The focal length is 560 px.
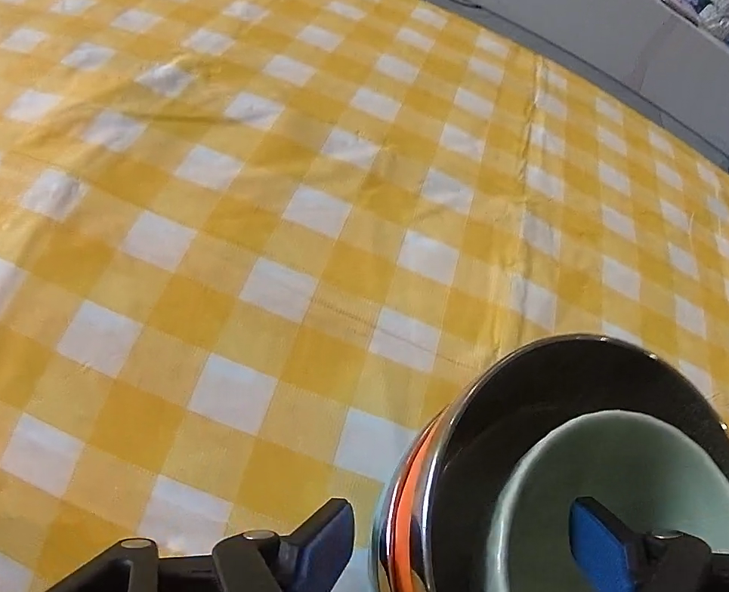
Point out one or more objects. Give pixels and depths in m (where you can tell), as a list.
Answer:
- pale green bowl (618, 476): 0.148 m
- yellow checked tablecloth (233, 212): 0.272 m
- steel bowl (512, 401)

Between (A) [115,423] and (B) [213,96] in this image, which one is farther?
(B) [213,96]

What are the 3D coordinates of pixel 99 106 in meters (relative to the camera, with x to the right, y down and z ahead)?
(-0.155, -0.112, 0.287)

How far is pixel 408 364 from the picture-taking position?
25.2 cm

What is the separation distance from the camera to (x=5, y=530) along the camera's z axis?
0.163m

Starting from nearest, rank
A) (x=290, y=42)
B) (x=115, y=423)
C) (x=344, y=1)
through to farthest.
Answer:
(x=115, y=423)
(x=290, y=42)
(x=344, y=1)

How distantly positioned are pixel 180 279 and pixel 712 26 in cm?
177.1

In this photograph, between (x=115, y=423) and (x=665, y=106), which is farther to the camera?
(x=665, y=106)

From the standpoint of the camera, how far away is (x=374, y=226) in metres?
0.294

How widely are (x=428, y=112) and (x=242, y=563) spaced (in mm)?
336

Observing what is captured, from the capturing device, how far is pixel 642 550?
0.289 feet

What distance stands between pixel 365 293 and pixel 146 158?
0.449ft

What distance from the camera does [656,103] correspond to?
151.4 centimetres

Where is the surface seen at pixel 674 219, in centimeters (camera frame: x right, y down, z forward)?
(24.8, -7.0, 40.7)

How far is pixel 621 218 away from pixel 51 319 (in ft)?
1.185

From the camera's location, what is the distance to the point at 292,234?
0.902 ft

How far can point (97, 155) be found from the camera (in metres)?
0.268

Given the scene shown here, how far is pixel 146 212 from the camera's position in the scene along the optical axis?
25.7 centimetres
